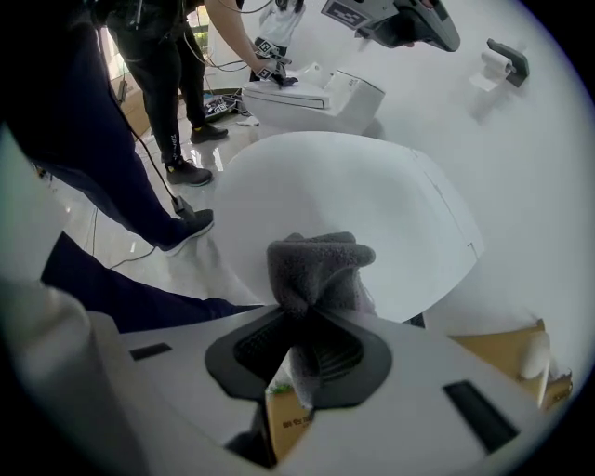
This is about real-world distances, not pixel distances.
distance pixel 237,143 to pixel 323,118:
665 mm.
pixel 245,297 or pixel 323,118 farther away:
Pixel 323,118.
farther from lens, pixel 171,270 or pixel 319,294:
Pixel 171,270.
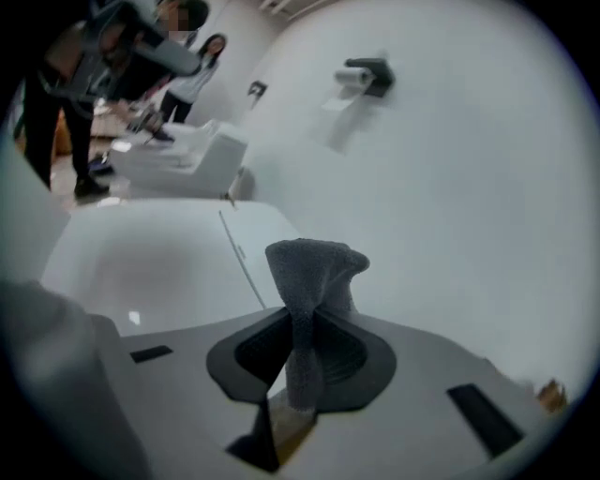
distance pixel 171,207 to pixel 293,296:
314 mm.
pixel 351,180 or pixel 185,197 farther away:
Pixel 185,197.
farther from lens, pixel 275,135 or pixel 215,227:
Pixel 275,135.
